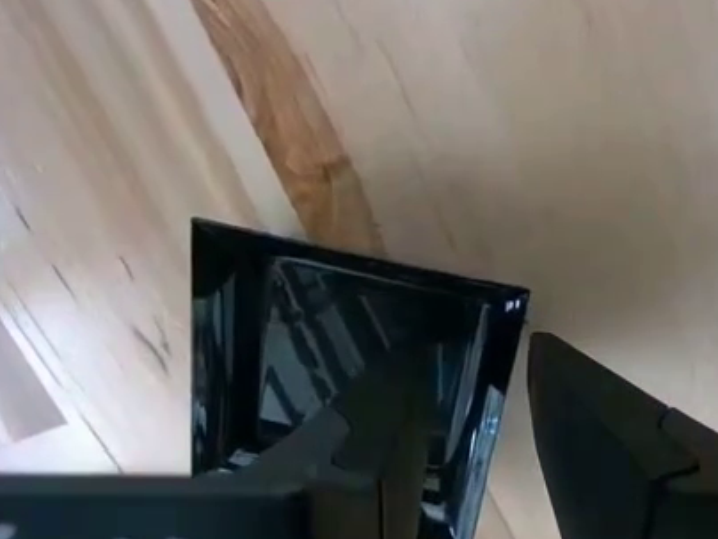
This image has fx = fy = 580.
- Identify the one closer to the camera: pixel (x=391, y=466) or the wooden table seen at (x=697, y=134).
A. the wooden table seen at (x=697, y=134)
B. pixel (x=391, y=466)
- B
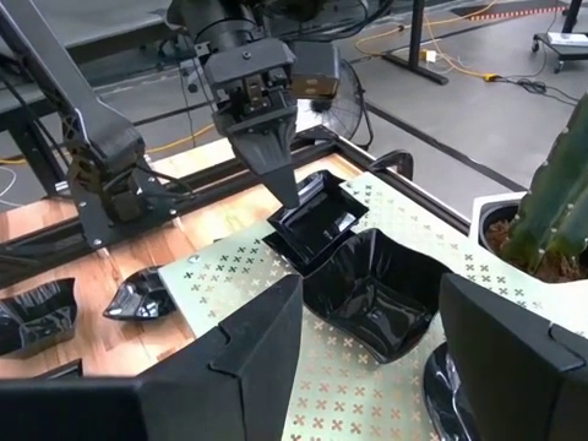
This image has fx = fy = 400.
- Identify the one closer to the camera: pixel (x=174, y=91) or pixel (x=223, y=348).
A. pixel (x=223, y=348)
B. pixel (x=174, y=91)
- A
